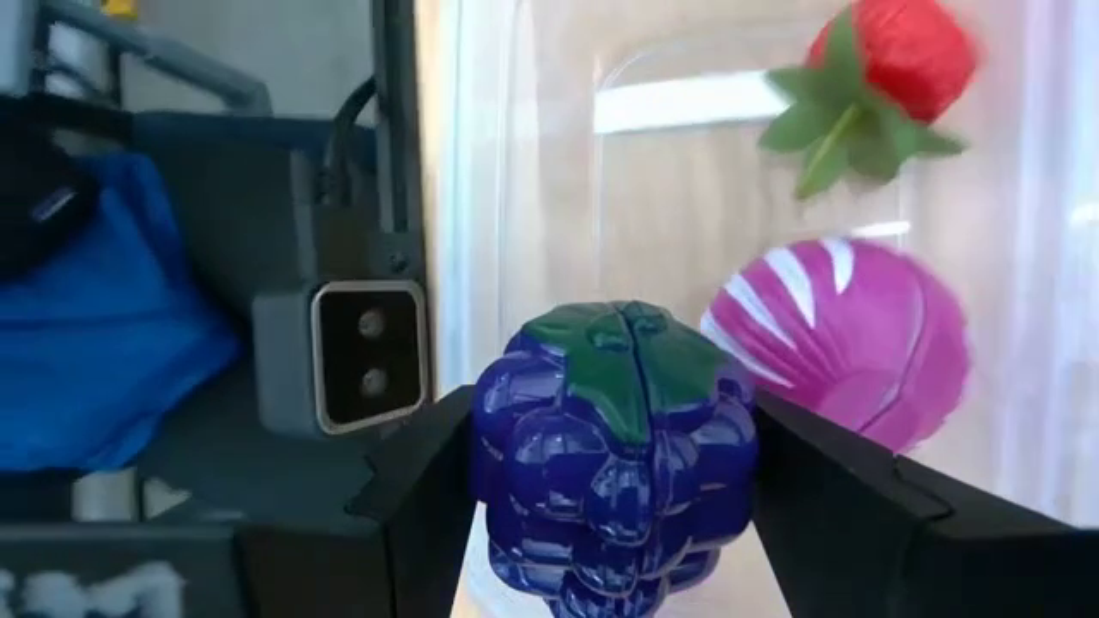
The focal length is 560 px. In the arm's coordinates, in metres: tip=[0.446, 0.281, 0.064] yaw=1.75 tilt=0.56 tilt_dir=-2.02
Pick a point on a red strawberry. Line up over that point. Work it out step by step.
Red strawberry: at (917, 45)
Spot straight below the gripper: (606, 406)
Offset right in the picture: about 0.054 m
Offset up in the picture: about 0.072 m
Picture right, in the arm's axes = (cos(yaw), sin(yaw)) = (cos(1.75), sin(1.75)) = (-0.178, 0.984)
Picture up, in the arm's axes = (-sin(yaw), cos(yaw)) = (-0.984, -0.178)
Move = offset right * picture right + offset up * picture up = 0.054 * (-0.178, 0.984) + 0.072 * (-0.984, -0.178) = (-0.080, 0.040) m
New position = tip + move = (0.446, 0.281) + (-0.080, 0.040) = (0.366, 0.321) m
Length of the move = sqrt((-0.080)^2 + 0.040^2) = 0.089 m
Already lined up (within 0.02 m)? 0.089 >= 0.02, so no
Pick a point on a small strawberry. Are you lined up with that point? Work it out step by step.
Small strawberry: at (886, 71)
Spot straight below the gripper: (606, 406)
Offset right in the picture: about 0.048 m
Offset up in the picture: about 0.069 m
Picture right, in the arm's axes = (cos(yaw), sin(yaw)) = (cos(1.75), sin(1.75)) = (-0.178, 0.984)
Picture up, in the arm's axes = (-sin(yaw), cos(yaw)) = (-0.984, -0.178)
Move = offset right * picture right + offset up * picture up = 0.048 * (-0.178, 0.984) + 0.069 * (-0.984, -0.178) = (-0.076, 0.035) m
New position = tip + move = (0.446, 0.281) + (-0.076, 0.035) = (0.370, 0.316) m
Length of the move = sqrt((-0.076)^2 + 0.035^2) = 0.084 m
Lined up (within 0.02 m)? 0.084 >= 0.02, so no
